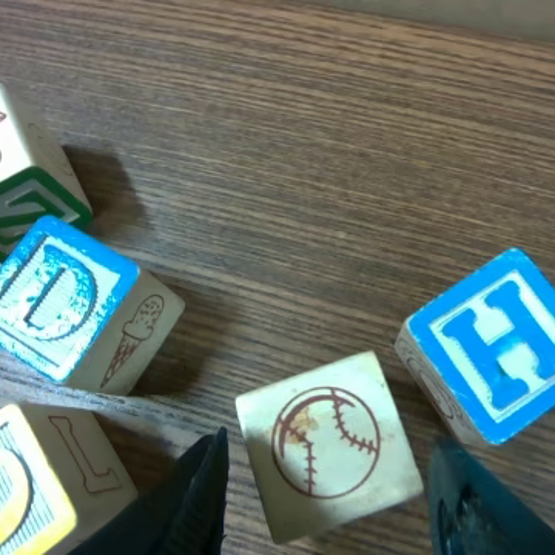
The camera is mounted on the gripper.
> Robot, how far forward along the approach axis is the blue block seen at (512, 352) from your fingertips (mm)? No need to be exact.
13 millimeters.
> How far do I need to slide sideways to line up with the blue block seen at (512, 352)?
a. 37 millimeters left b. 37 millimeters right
b
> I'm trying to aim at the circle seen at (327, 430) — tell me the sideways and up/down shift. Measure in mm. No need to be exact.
0 millimeters right, 4 millimeters up.
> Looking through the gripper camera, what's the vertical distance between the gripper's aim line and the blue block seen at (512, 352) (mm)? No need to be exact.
16 millimeters up.
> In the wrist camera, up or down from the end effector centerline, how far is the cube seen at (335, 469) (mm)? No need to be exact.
1 millimeter down.
